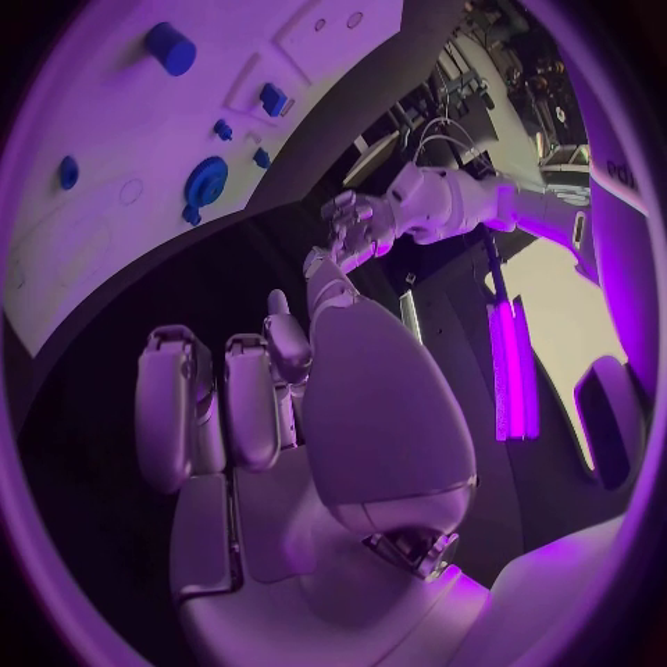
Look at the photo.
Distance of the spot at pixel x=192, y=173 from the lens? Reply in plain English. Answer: The spot at pixel x=192, y=173 appears at a camera distance of 0.5 feet.
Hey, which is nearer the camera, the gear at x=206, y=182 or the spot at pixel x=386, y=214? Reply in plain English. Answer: Of the two, the gear at x=206, y=182 and the spot at pixel x=386, y=214, the one nearest the camera is the gear at x=206, y=182.
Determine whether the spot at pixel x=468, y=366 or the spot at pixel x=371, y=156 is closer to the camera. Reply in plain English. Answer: Of the spot at pixel x=468, y=366 and the spot at pixel x=371, y=156, the one in front from the camera's view is the spot at pixel x=371, y=156.
